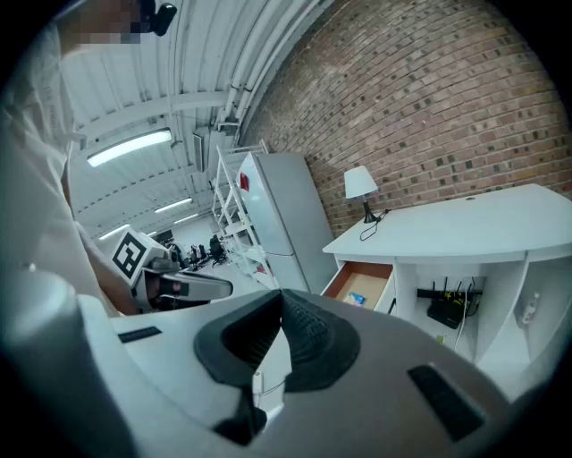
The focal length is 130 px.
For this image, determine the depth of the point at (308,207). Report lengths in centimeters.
118.8 cm
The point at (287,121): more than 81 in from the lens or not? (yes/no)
no
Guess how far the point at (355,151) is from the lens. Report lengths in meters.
0.899 m
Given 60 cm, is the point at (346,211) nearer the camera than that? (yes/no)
no
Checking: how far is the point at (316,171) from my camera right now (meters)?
1.266 m
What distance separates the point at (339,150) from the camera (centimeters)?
100.1 cm
